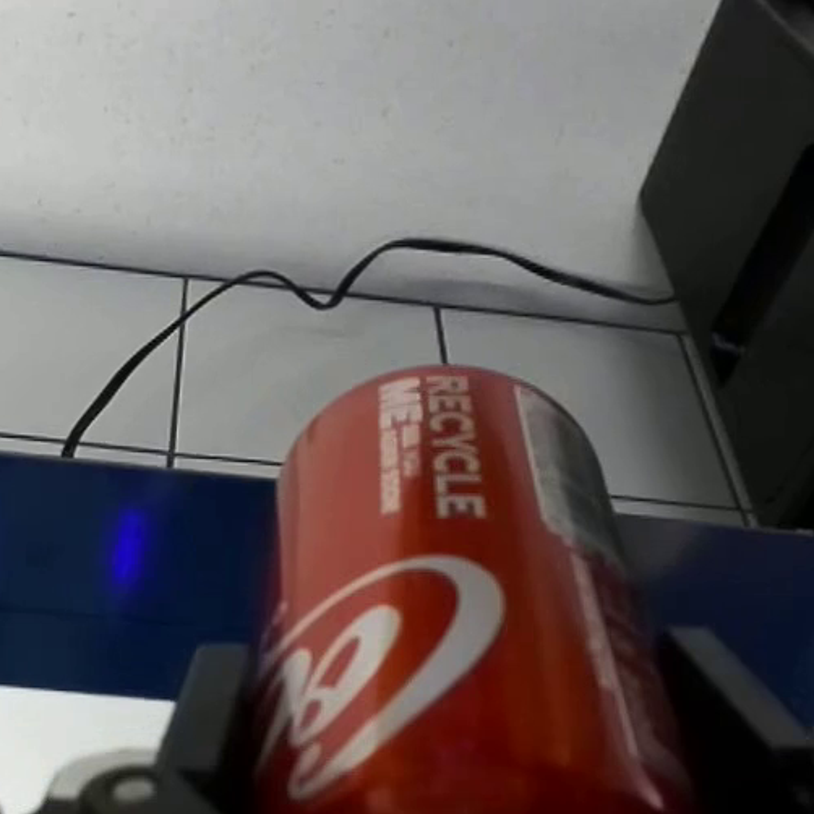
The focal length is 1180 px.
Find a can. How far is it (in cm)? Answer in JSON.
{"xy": [471, 780], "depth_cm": 12.5}
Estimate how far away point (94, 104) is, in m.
0.834
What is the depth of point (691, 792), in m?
0.135
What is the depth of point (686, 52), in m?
0.798
